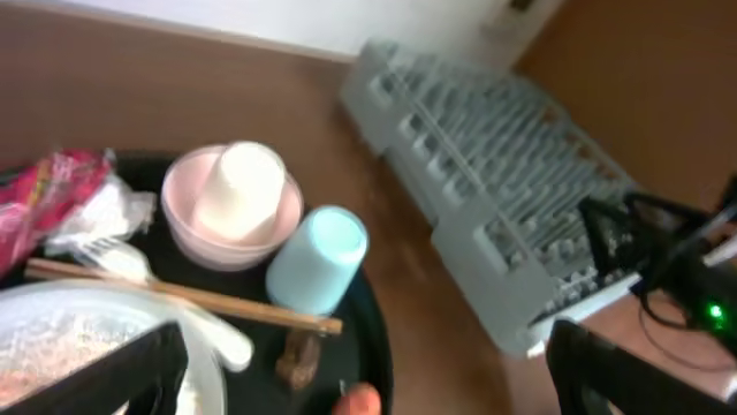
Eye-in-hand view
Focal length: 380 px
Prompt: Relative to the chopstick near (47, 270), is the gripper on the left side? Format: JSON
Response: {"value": false}

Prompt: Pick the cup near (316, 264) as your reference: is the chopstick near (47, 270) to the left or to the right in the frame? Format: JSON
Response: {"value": "left"}

